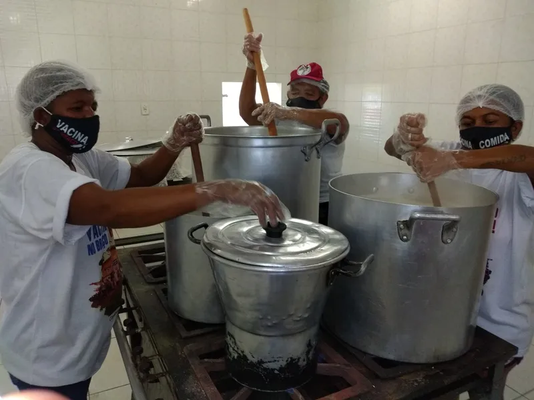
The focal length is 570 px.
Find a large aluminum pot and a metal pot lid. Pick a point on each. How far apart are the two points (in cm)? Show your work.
Large aluminum pot: pixel (410, 265), depth ≈ 141.7 cm
Metal pot lid: pixel (276, 243), depth ≈ 137.0 cm
Difference across the image ≈ 34.1 cm
Depth difference = 141.7 − 137.0 = 4.7 cm
Straight-line distance = √(difference across the image² + depth difference²) = √(34.1² + 4.7²) = 34.4 cm
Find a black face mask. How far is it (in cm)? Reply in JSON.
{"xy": [73, 132], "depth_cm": 166.3}
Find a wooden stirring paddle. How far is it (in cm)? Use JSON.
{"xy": [259, 72], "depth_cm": 213.7}
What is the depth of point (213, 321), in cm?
168.7
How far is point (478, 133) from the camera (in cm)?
192.4
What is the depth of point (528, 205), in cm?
179.2
